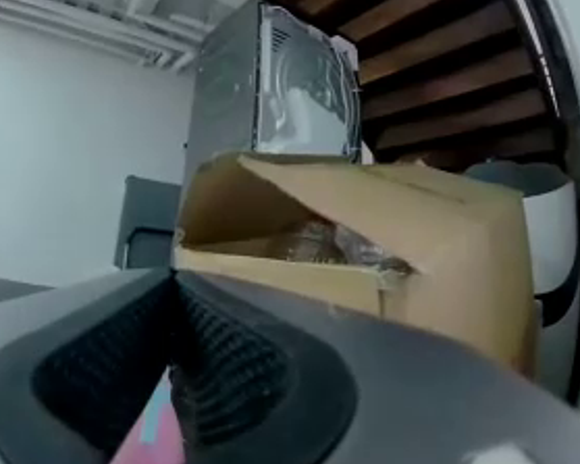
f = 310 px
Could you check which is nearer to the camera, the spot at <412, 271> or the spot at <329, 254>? The spot at <412, 271>
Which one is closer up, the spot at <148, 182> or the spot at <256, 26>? The spot at <256, 26>
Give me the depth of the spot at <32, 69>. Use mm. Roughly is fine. About 1679 mm
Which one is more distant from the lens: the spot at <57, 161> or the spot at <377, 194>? The spot at <57, 161>
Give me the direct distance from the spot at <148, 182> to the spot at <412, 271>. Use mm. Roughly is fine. About 2391 mm
